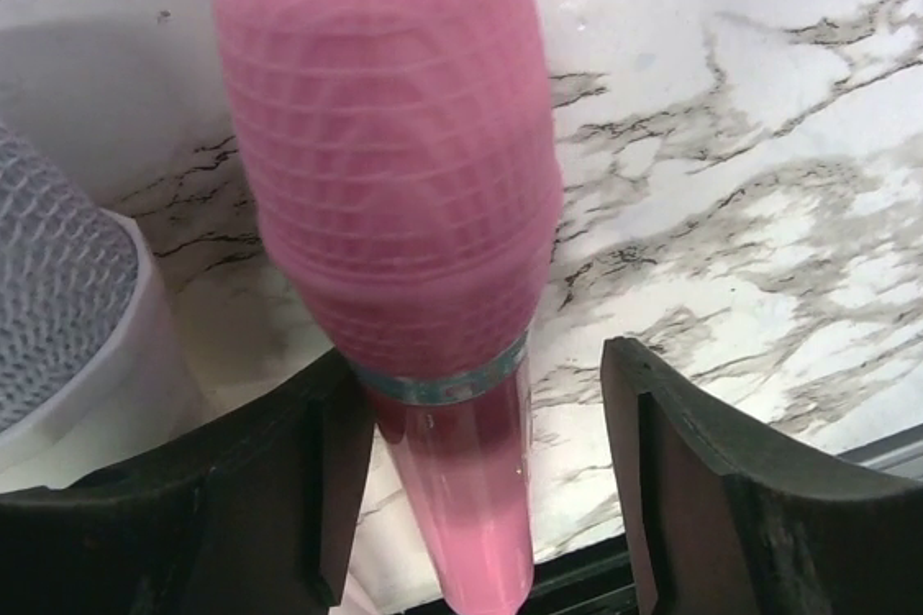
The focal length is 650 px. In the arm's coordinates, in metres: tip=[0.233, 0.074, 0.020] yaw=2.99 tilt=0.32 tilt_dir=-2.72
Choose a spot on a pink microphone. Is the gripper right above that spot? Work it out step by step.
Pink microphone: at (382, 51)
Where the gripper would land: (478, 321)
Offset right in the picture ≈ -0.016 m
Offset up in the picture ≈ 0.083 m
Picture right, in the arm's axes = (cos(yaw), sin(yaw)) = (cos(2.99), sin(2.99)) = (-0.989, 0.151)
Picture up, in the arm's axes = (-sin(yaw), cos(yaw)) = (-0.151, -0.989)
Move = offset right × picture right + offset up × picture up = -0.016 × (-0.989, 0.151) + 0.083 × (-0.151, -0.989) = (0.003, -0.085) m
New position = tip + move = (0.233, 0.074) + (0.003, -0.085) = (0.236, -0.011) m
Distance to move = √(0.003² + (-0.085)²) = 0.085 m
Lined up (within 0.02 m)? 0.085 ≥ 0.02, so no
